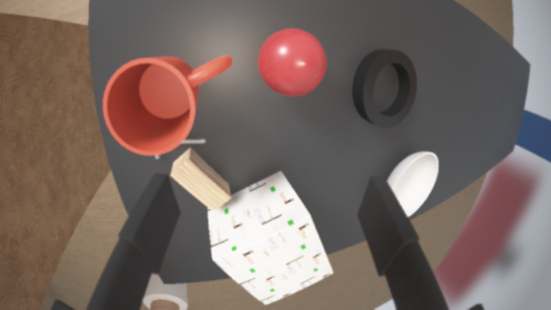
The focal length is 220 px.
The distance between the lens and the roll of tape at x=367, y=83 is 26 cm.
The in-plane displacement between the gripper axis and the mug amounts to 12 cm left and 0 cm up.
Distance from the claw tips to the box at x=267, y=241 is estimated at 13 cm.
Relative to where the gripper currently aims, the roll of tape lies 12 cm right and 1 cm up.
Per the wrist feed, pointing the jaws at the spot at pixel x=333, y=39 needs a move up.
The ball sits 12 cm from the gripper's fingertips.
